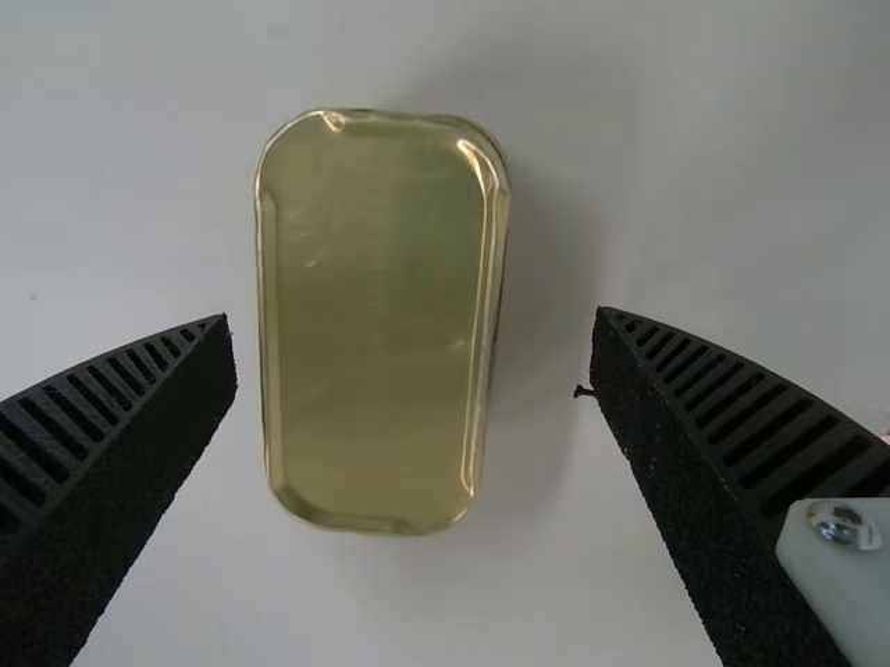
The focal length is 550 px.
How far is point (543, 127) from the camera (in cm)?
15.6
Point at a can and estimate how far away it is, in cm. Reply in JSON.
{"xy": [381, 204], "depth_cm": 10.9}
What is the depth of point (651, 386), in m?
0.09
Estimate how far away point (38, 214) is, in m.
0.17
